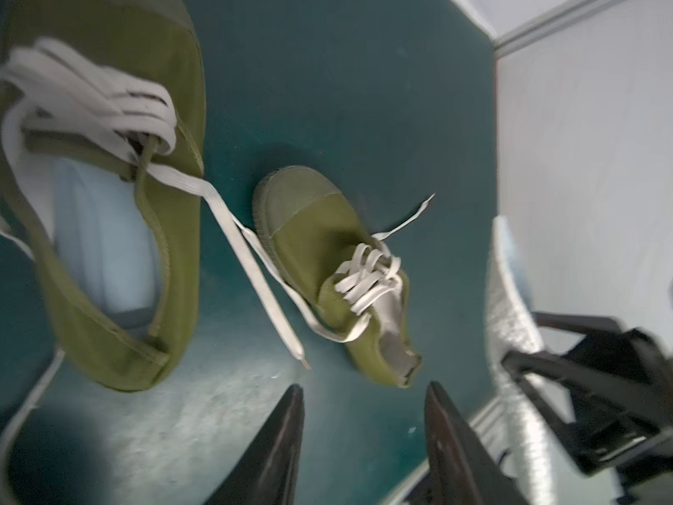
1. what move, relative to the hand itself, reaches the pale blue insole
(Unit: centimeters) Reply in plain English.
Head 16.5 centimetres to the left, 0.3 centimetres up and 9.9 centimetres forward.
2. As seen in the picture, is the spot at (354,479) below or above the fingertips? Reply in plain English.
The spot at (354,479) appears below the fingertips in the picture.
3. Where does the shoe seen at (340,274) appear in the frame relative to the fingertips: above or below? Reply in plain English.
In the frame, the shoe seen at (340,274) is above the fingertips.
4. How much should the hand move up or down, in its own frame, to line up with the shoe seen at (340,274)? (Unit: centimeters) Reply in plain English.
The up/down offset of the shoe seen at (340,274) from the tool axis, in the gripper's own frame, is 5.1 centimetres down.
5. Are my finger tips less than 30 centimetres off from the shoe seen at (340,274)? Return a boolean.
True
